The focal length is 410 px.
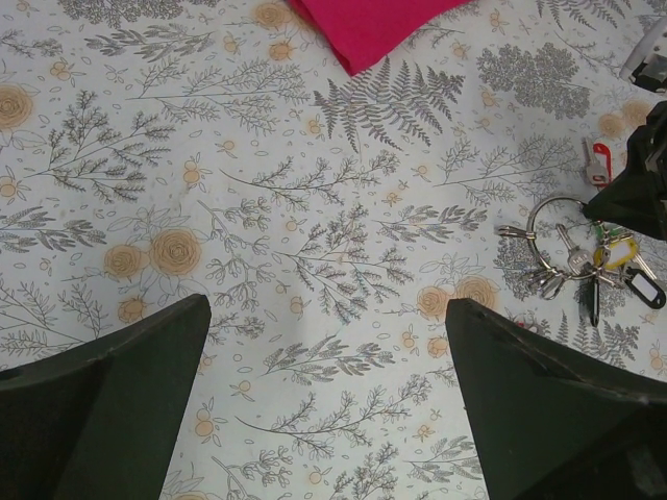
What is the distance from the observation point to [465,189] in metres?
0.383

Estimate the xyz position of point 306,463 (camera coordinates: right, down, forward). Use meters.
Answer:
(-0.023, 0.162, 0.314)

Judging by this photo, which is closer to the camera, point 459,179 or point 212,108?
point 212,108

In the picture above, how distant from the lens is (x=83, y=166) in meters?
0.326

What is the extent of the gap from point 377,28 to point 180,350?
0.367 meters

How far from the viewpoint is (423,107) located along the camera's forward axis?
0.392 metres

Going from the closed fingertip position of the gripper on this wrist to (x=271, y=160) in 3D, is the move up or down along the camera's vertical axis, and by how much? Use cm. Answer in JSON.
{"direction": "up", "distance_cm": 10.2}

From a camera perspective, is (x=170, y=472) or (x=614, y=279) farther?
(x=614, y=279)

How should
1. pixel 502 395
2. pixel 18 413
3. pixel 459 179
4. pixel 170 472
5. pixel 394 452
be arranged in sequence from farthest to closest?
pixel 459 179 → pixel 394 452 → pixel 170 472 → pixel 502 395 → pixel 18 413

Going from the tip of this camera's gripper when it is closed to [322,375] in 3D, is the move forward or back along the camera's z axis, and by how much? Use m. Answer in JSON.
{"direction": "forward", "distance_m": 0.179}

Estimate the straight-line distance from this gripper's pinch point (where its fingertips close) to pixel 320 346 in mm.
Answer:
192

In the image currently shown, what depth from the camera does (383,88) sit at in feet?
1.274

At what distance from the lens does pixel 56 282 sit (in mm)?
307

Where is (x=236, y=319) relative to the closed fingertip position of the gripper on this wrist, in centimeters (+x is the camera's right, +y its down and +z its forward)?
(-7.7, 3.2, 17.6)

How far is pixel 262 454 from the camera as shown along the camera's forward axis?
0.309m

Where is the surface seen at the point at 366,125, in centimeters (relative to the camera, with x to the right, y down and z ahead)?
(2.8, -12.2, 37.8)

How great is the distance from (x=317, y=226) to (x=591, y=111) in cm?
32.5

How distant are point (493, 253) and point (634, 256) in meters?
0.152

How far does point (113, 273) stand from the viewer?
0.315 m

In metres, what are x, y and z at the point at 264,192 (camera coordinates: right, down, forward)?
(-0.062, -0.055, 0.349)

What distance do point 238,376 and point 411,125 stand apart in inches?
10.78

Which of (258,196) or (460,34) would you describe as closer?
(258,196)

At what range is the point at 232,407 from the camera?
1.024ft

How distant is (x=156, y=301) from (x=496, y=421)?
10.98 inches

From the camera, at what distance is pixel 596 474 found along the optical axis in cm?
6.8

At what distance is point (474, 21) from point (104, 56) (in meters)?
0.363

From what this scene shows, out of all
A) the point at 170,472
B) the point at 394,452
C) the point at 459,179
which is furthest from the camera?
the point at 459,179
